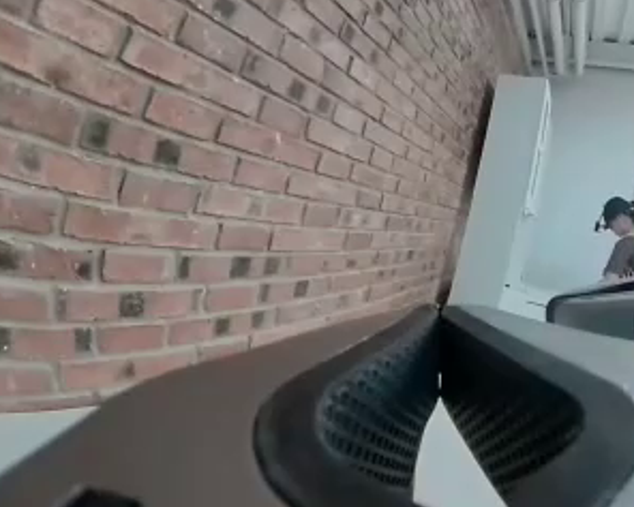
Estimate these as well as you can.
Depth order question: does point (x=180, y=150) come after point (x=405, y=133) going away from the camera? No.
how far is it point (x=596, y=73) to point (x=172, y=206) Straight line: 314.0cm.
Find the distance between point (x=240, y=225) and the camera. 63.3cm or so.
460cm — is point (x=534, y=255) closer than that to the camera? Yes.
